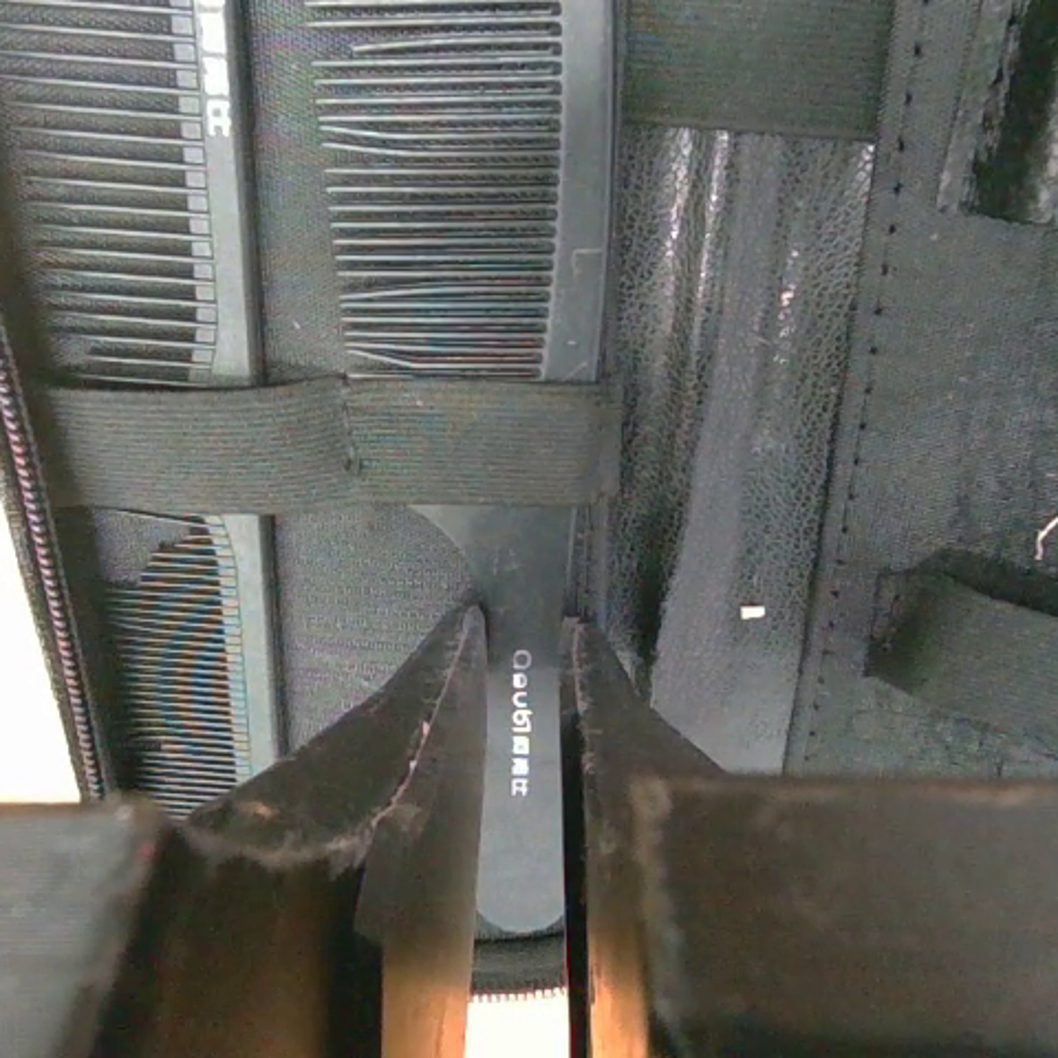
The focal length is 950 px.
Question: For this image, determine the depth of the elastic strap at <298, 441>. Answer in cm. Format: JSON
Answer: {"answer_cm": 13.1}

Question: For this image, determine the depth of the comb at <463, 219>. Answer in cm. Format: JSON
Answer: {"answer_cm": 12.0}

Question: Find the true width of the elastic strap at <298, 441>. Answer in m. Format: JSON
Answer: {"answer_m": 0.018}

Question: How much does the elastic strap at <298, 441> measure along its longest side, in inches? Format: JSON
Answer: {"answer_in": 3.1}

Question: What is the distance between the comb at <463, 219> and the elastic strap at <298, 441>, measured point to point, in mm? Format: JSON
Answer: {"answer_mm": 38}

